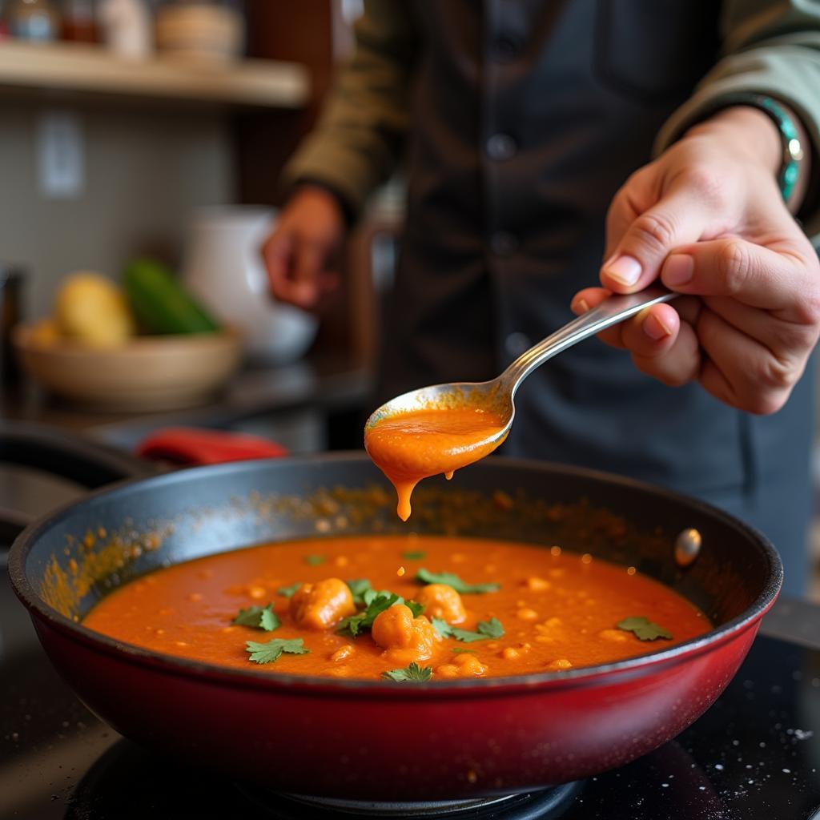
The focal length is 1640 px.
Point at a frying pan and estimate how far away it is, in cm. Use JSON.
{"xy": [394, 713], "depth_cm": 55.1}
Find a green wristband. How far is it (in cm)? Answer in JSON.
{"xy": [785, 136], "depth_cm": 79.0}
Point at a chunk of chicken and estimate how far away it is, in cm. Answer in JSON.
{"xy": [404, 635], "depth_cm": 67.0}
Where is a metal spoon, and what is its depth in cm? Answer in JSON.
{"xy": [522, 364], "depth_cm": 73.0}
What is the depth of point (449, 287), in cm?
107.7
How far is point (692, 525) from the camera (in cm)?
74.7
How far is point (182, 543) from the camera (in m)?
0.804
